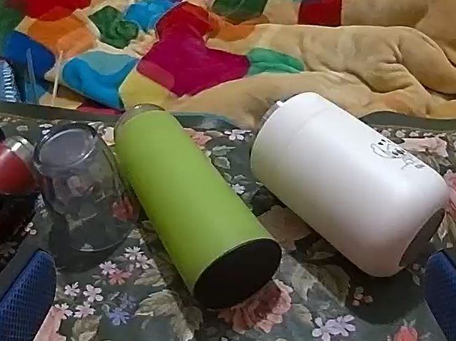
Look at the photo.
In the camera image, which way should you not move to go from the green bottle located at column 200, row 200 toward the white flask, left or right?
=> Left
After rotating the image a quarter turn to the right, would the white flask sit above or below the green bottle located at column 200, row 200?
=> Below
